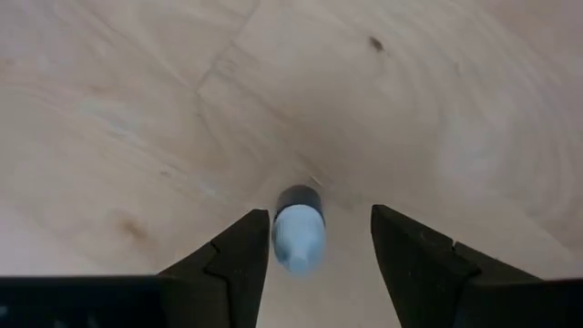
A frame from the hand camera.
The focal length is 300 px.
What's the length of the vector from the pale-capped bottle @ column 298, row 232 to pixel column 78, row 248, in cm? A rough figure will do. 11 centimeters
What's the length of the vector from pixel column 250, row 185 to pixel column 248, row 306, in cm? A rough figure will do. 6 centimeters
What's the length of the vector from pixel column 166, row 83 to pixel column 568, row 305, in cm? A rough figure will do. 13 centimeters
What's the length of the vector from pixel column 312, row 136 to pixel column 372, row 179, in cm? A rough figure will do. 3 centimeters
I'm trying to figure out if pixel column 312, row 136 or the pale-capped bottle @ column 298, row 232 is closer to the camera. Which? The pale-capped bottle @ column 298, row 232
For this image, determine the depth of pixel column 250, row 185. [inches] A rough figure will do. 5 inches
